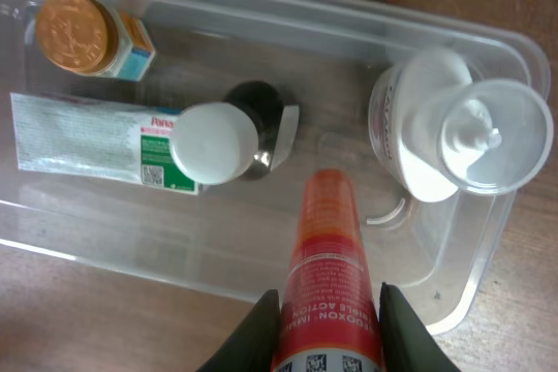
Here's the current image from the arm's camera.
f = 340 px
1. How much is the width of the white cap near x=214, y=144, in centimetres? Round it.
3 cm.
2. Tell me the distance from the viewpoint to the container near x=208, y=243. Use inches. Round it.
10 in.
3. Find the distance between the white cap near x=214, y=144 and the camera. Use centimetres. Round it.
12 cm.
